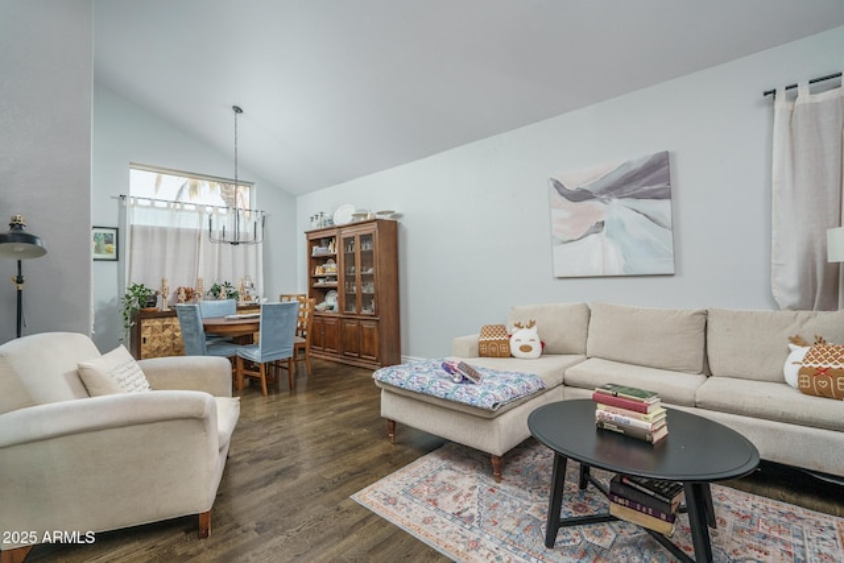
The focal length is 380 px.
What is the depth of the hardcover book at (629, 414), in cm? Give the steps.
Edge pixels: (595, 412), (666, 417)
True span ≈ 28.8 cm
Apparent span = √((666 - 595)² + (417 - 412)²) = 71 px
Distance from the camera = focal length · true span / apparent span = 380 · 28.8 / 71 = 154.1 cm
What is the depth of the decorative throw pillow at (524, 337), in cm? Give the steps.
Edge pixels: (531, 319), (531, 359)
True span ≈ 31.7 cm
Apparent span = 359 - 319 = 40 px
Distance from the camera = focal length · true span / apparent span = 380 · 31.7 / 40 = 301.1 cm
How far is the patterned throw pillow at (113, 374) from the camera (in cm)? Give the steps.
Edge pixels: (85, 389), (140, 365)
True span ≈ 27.5 cm
Apparent span = √((140 - 85)² + (389 - 365)²) = 60 px
Distance from the camera = focal length · true span / apparent span = 380 · 27.5 / 60 = 174.2 cm
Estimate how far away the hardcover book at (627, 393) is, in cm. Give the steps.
Edge pixels: (595, 388), (660, 400)
True span ≈ 27.2 cm
Apparent span = √((660 - 595)² + (400 - 388)²) = 66 px
Distance from the camera = focal length · true span / apparent span = 380 · 27.2 / 66 = 156.6 cm
